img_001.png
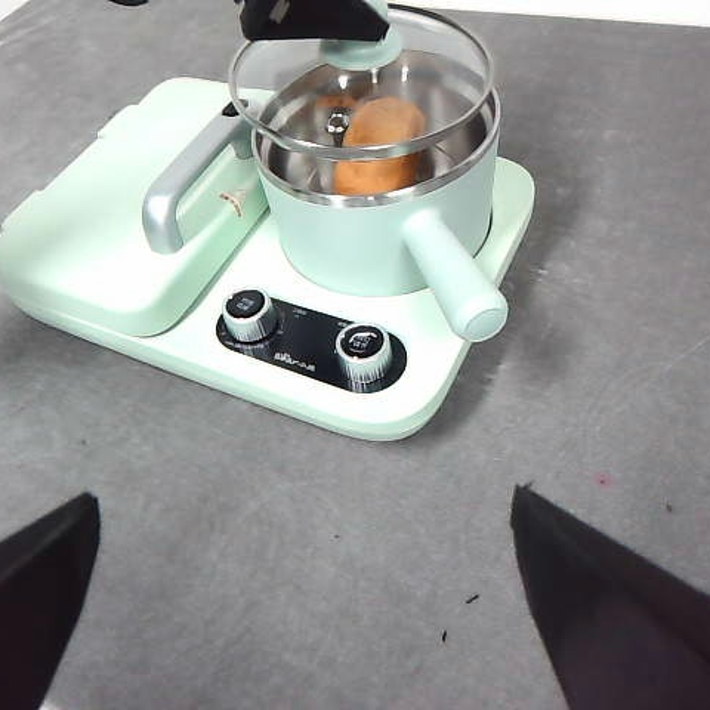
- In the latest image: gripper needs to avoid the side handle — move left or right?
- Left
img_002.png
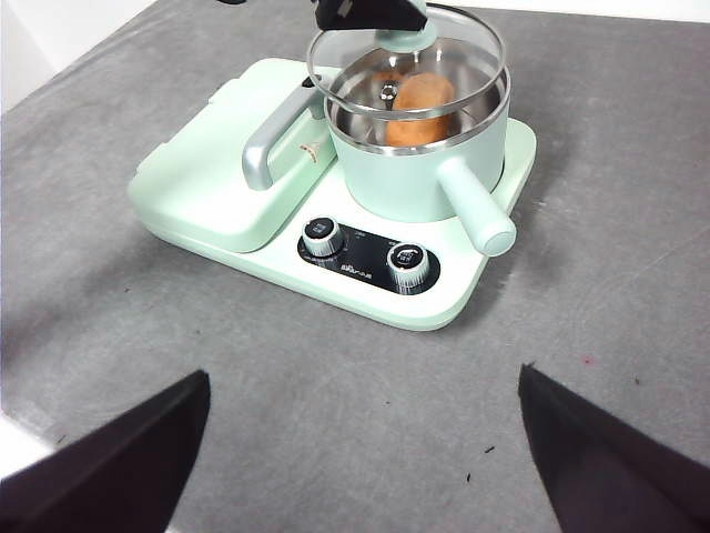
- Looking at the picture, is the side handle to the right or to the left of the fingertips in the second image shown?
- Right
